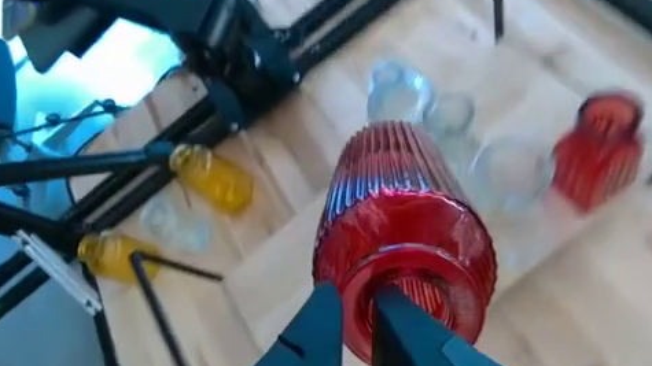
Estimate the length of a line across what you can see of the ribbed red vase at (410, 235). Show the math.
Real span ≈ 4.5 cm
Endpoints: (313, 255), (481, 221)
Apparent span = √((481 − 313)² + (255 − 221)²) = 171 px
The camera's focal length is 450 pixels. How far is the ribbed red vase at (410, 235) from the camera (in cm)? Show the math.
Depth = focal length × real span / apparent span = 450 × 4.5 / 171 = 11.8 cm
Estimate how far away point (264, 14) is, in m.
0.681
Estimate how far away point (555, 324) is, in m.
0.403
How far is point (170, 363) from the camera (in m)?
0.563
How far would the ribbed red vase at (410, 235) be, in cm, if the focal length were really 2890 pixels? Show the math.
Depth = focal length × real span / apparent span = 2890 × 4.5 / 171 = 76.1 cm
